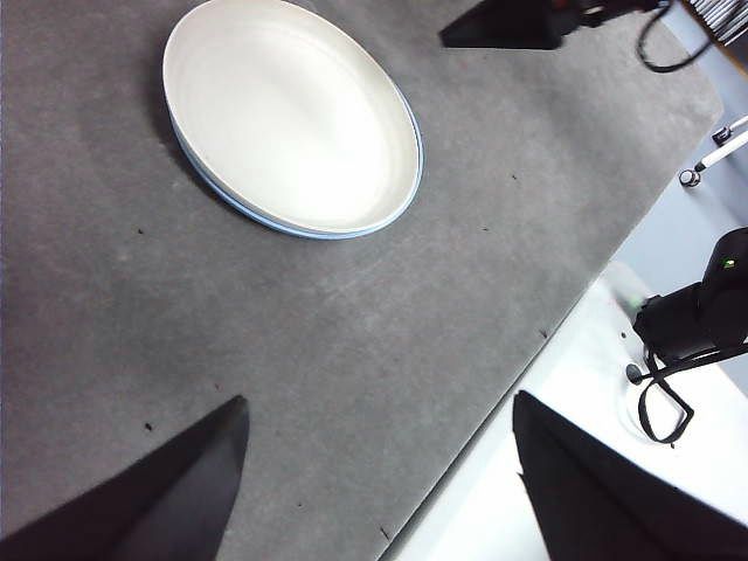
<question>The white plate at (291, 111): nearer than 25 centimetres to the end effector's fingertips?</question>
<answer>No</answer>
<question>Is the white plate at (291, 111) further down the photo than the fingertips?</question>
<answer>No</answer>
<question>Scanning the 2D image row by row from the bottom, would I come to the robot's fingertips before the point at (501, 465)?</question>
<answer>No</answer>
